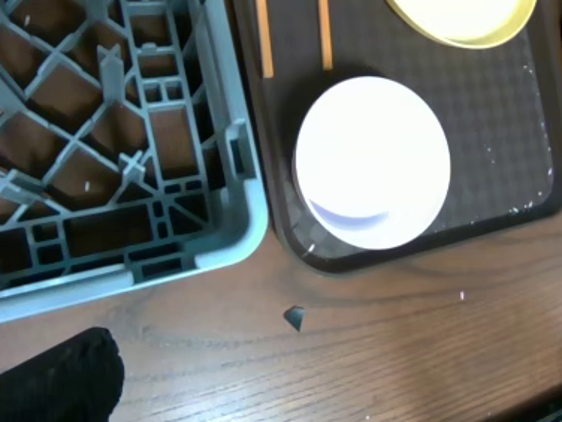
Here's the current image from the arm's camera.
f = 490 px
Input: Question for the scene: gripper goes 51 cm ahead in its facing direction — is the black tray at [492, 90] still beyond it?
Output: no
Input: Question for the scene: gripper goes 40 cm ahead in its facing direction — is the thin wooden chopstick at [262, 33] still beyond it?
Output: no
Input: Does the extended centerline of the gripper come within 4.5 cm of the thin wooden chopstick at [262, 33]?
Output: no
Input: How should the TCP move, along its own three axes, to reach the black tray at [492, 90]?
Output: right 13.5 cm, then down 4.5 cm, then forward 36.6 cm
